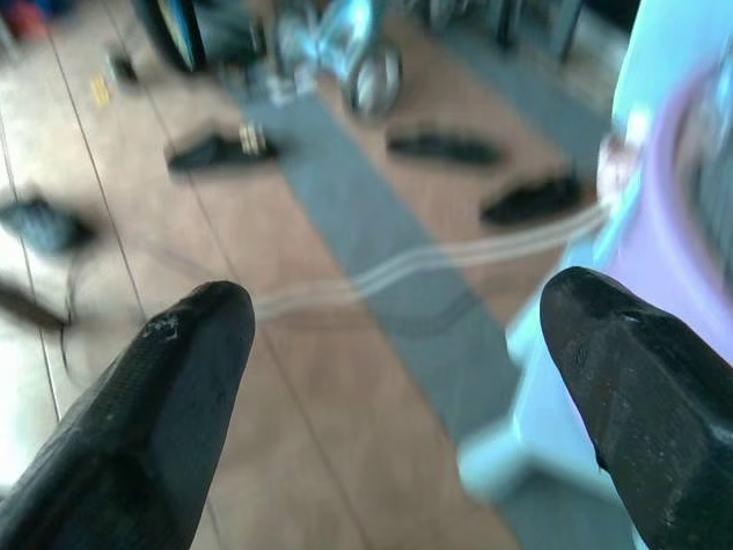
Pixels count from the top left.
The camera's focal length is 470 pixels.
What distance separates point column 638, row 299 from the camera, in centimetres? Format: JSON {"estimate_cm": 8.0}
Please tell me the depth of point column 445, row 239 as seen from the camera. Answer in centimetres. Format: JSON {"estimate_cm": 92.4}
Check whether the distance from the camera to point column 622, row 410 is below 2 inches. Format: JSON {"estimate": false}
